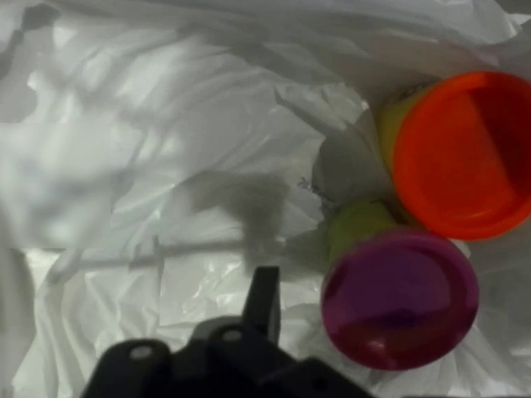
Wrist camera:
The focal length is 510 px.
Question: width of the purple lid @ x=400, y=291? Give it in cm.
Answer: 5.0 centimetres

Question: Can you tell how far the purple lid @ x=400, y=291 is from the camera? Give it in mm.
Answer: 166 millimetres

